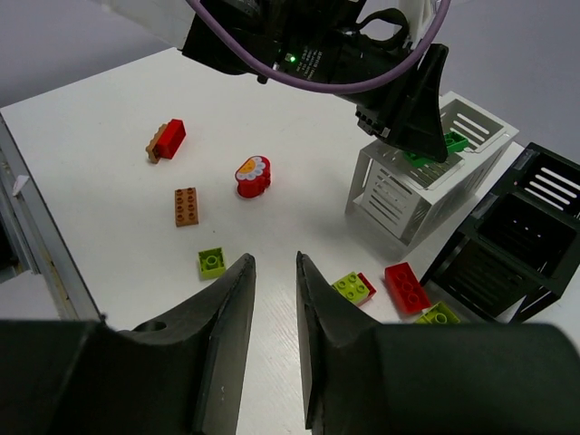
> How far are the tips of the gripper jaws from the green brick at 212,262?
Approx. 33.6 centimeters
> What lateral offset do the fingertips have to make up to be aligned with the white box at 405,199?
14.2 centimeters to the right
> If we only count the gripper's forward direction, how far is the white box at 405,199 from the fingertips?
Approx. 20.6 centimeters
